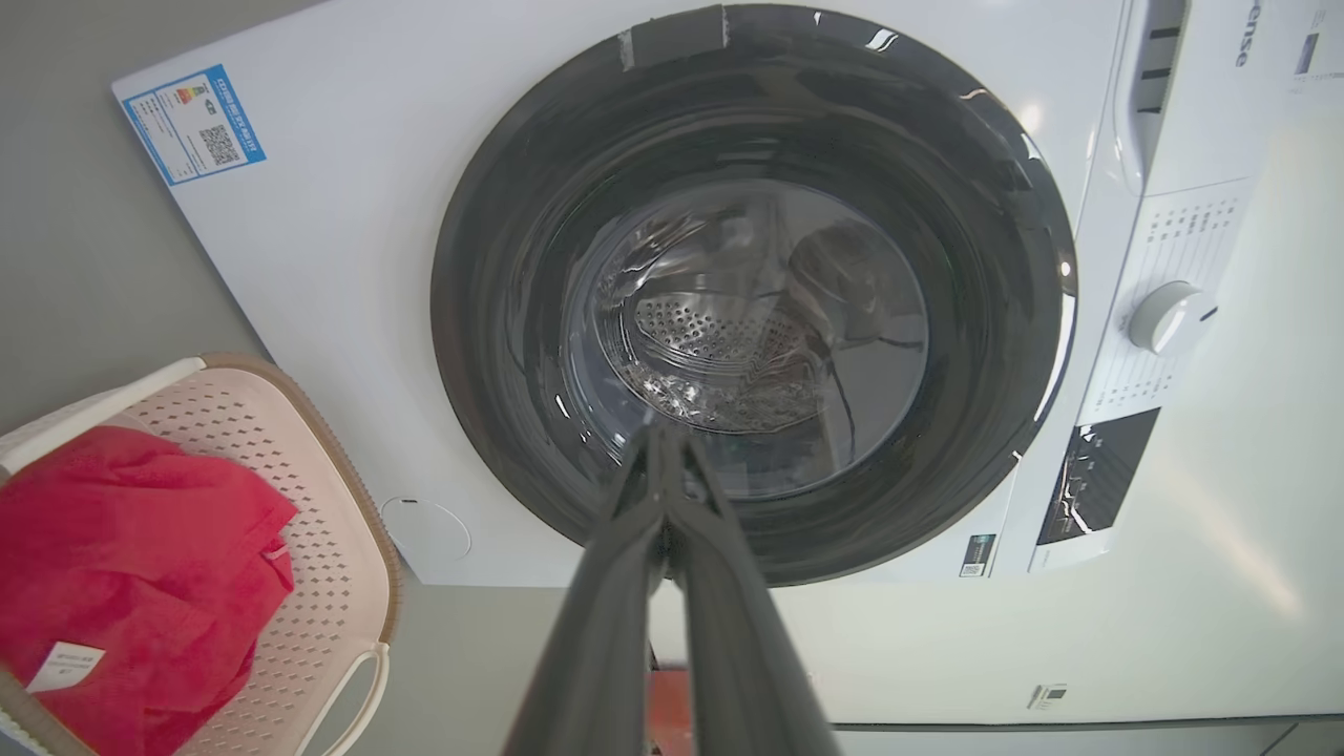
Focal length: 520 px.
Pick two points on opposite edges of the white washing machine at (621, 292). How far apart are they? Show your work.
Physical size ≈ 92.2 cm
Edges: (233, 292), (1215, 292)
Size in pixels = 1215 − 233 = 982 px
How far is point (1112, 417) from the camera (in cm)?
49.8
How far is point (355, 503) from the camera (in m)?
0.474
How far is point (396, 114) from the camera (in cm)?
41.3
